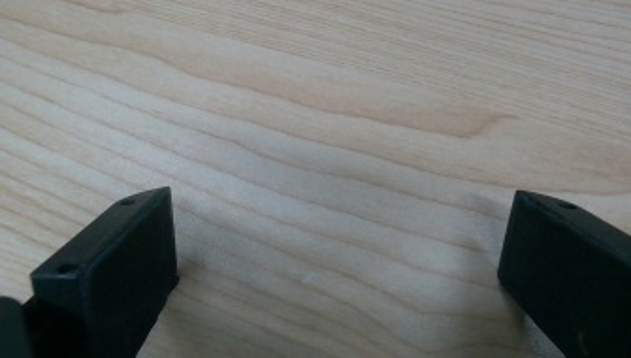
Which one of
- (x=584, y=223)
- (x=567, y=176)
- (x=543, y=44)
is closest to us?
(x=584, y=223)

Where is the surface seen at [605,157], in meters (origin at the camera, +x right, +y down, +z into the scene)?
(0.084, -0.006, 0.122)

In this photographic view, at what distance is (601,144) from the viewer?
12.4 centimetres

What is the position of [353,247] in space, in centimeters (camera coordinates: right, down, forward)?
(1.0, 1.8, 10.6)

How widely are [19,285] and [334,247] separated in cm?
8.0

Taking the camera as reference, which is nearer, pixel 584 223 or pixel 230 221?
pixel 584 223

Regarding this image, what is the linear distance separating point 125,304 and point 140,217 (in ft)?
0.05

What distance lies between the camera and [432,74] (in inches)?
5.34

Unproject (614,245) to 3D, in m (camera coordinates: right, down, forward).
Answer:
(0.047, 0.011, 0.066)

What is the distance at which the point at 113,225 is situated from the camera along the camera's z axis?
70 millimetres

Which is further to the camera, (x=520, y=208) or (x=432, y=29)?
(x=432, y=29)

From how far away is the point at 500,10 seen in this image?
151mm

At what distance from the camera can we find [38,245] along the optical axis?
0.10 metres

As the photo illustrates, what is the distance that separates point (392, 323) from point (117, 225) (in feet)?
0.21

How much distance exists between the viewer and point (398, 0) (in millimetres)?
153

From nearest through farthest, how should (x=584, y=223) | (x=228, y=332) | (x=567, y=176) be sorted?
(x=584, y=223) < (x=228, y=332) < (x=567, y=176)

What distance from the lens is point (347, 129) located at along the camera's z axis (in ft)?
0.41

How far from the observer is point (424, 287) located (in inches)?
3.99

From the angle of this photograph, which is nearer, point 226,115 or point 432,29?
point 226,115

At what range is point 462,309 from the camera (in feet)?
0.33

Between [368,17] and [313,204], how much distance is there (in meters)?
0.08

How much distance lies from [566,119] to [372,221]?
70 mm

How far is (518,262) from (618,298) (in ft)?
0.07
